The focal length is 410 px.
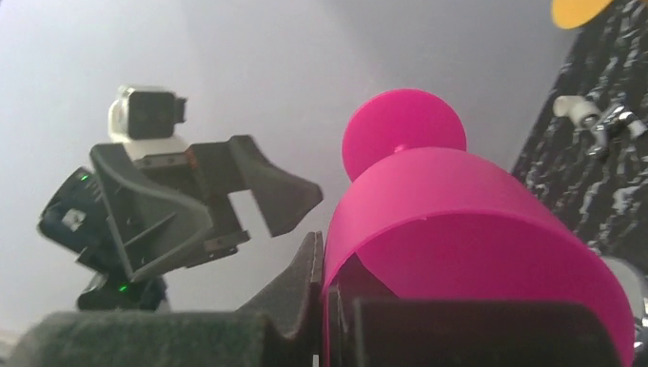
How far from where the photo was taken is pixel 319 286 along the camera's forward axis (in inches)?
3.73

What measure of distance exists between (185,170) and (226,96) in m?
0.439

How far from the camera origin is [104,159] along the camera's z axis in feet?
0.953

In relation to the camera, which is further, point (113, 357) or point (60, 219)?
point (60, 219)

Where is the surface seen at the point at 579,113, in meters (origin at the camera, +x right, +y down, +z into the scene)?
(0.407, -0.111, 0.643)

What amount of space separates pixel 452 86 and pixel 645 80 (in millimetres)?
320

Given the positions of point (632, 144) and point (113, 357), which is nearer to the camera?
point (113, 357)

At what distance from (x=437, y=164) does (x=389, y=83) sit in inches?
28.16

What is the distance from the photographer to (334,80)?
2.580 feet

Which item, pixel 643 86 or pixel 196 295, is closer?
pixel 643 86

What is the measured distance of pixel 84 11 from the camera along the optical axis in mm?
701

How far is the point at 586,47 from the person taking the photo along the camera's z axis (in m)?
0.742

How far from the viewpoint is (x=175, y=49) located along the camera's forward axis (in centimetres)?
73.3

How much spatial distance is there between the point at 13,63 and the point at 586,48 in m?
1.004

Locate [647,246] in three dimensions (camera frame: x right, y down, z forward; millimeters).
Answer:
(400, 78, 496)

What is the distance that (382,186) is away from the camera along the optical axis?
0.390ft

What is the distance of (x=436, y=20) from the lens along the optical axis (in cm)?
79.6

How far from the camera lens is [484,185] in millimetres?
106

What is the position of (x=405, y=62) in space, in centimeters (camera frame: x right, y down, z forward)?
(16.0, -23.6, 80.1)

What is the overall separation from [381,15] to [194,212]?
0.652 m

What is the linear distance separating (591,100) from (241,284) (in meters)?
0.718

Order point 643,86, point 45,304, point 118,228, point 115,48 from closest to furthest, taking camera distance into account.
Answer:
point 118,228 < point 643,86 < point 115,48 < point 45,304

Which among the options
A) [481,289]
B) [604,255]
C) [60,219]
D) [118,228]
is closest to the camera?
[481,289]
